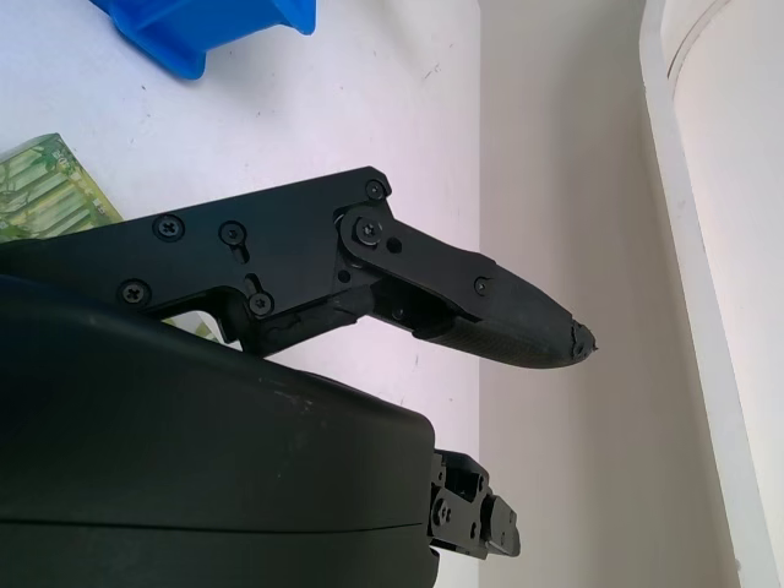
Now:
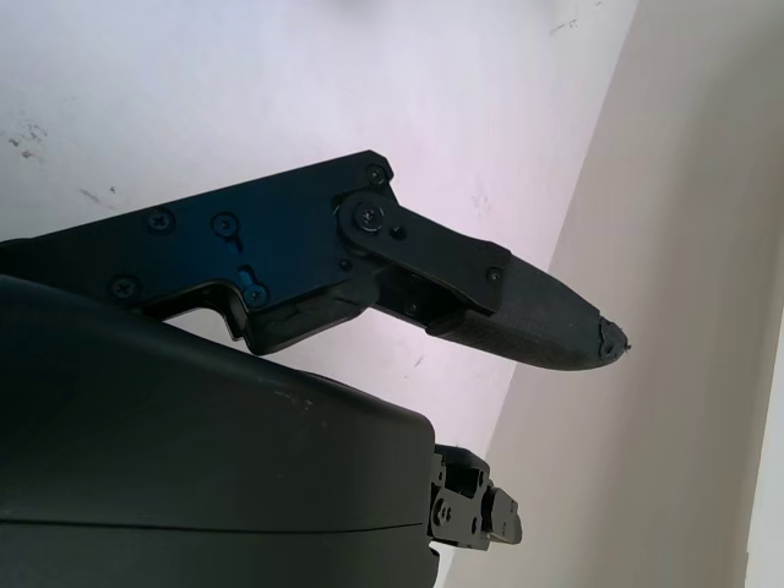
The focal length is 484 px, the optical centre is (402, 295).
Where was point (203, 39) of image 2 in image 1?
[160, 191]
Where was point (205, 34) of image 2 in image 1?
[160, 187]
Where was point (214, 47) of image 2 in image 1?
[170, 195]
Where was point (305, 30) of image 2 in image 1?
[238, 157]
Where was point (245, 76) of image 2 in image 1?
hidden
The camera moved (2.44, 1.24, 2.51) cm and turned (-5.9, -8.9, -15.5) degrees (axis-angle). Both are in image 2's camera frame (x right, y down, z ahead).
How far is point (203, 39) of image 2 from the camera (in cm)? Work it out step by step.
Match in image 1: (160, 191)
Lens distortion: small
Without the rotation = (160, 191) rotated by (5.9, 8.9, 15.5) degrees = (282, 95)
Disparity in x = 282 − 203 = 79 px
Pixels from centre = 282 − 402 = -120 px
Depth = (focal length × move right − pixels from centre × move ahead) / disparity = (484 × 2.44 − (-120) × 2.51) / 79 = (1180.96 − (-301.2)) / 79 = 1482.16 / 79 = 18.8 cm
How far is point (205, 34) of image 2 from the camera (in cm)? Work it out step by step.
Match in image 1: (160, 187)
Lens distortion: small
Without the rotation = (160, 187) rotated by (5.9, 8.9, 15.5) degrees = (283, 91)
Disparity in x = 283 − 205 = 78 px
Pixels from centre = 283 − 402 = -119 px
Depth = (focal length × move right − pixels from centre × move ahead) / disparity = (484 × 2.44 − (-119) × 2.51) / 78 = (1180.96 − (-298.69)) / 78 = 1479.65 / 78 = 19.0 cm
